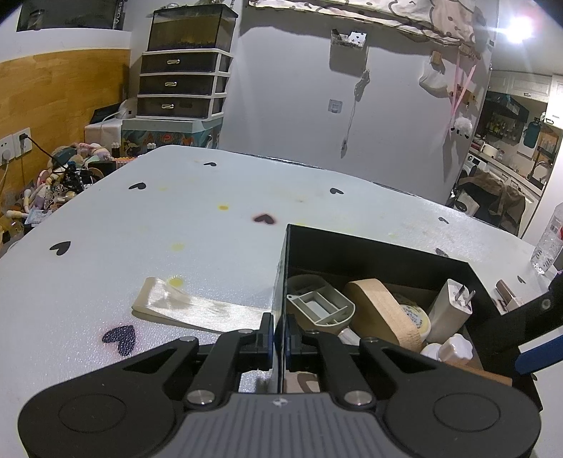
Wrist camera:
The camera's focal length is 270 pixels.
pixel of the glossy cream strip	194,308
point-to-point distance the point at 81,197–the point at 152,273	23.3 centimetres
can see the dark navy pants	NO
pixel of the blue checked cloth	not visible
